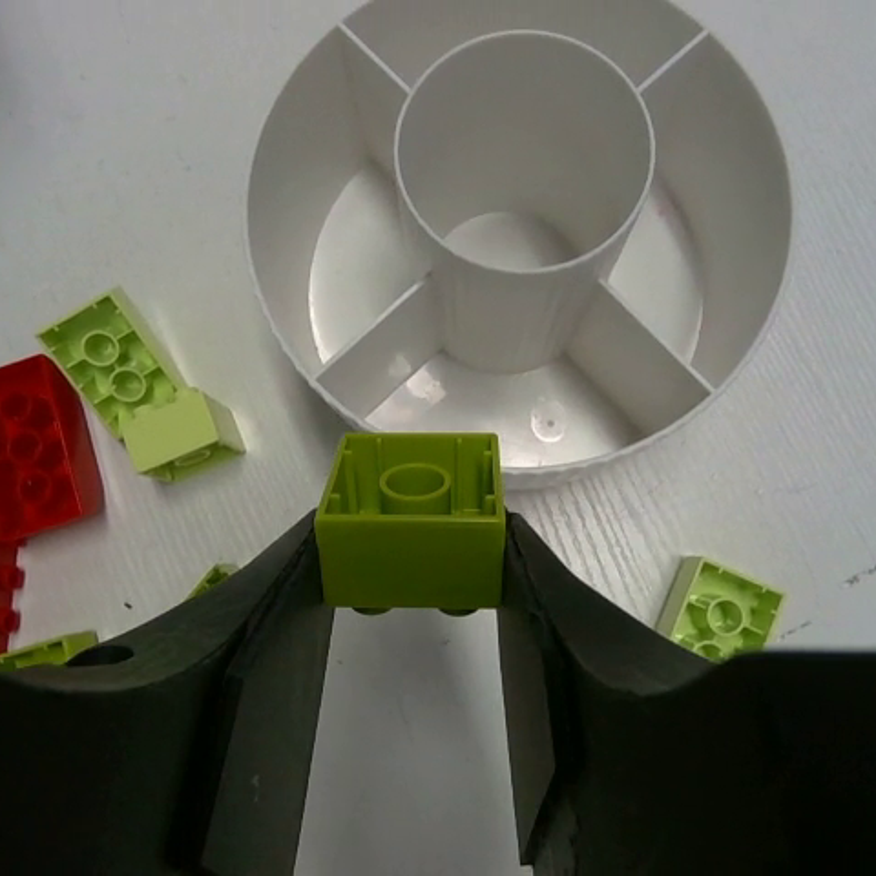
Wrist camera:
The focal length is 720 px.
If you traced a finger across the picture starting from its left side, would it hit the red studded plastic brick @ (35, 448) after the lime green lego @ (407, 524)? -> No
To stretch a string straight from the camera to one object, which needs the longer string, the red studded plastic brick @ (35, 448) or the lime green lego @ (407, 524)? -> The red studded plastic brick
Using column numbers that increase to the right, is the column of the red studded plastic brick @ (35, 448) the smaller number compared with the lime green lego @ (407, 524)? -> Yes
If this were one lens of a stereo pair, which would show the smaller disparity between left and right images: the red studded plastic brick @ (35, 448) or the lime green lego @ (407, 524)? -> The red studded plastic brick
